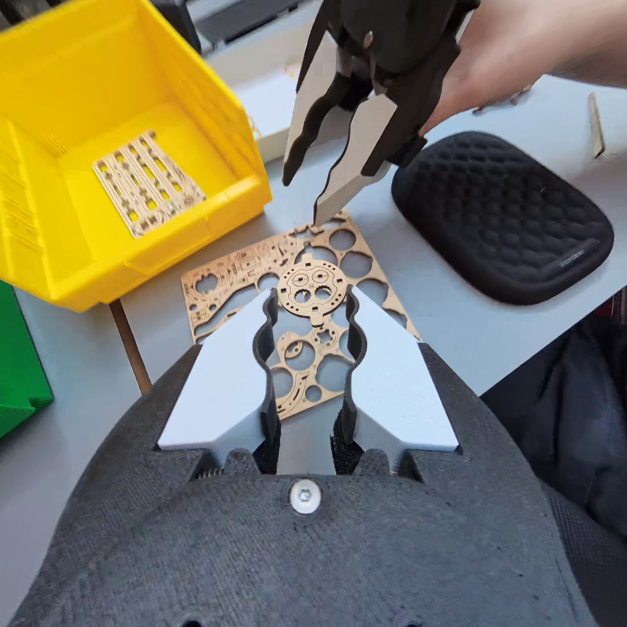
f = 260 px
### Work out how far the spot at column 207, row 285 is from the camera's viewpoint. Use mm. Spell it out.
Two hundred sixty-one millimetres

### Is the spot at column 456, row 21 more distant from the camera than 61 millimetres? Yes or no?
Yes

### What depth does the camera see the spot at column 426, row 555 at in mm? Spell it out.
Forty-three millimetres

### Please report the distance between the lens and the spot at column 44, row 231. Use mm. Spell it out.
Two hundred forty-three millimetres

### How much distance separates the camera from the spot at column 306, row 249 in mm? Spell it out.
Two hundred sixty-one millimetres

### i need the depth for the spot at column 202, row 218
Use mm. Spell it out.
Two hundred twenty-seven millimetres

